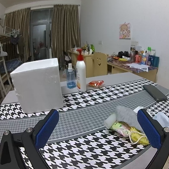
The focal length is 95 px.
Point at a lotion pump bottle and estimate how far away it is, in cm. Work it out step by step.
Pixel: (80, 71)
Opposite edges: (80, 48), (81, 92)
Apparent span = sqrt((81 - 80)**2 + (92 - 48)**2) = 44 px
Physical span ~ 19.8 cm
Depth = focal length * physical span / apparent span = 95 * 19.8 / 44 = 42.8 cm
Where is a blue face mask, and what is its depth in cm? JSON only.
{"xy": [163, 120], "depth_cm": 22.0}
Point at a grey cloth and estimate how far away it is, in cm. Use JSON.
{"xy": [125, 117], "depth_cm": 23.5}
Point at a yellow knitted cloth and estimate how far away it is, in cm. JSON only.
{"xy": [138, 138], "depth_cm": 18.0}
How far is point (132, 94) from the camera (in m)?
0.431
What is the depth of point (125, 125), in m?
0.228
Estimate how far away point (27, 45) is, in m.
2.653
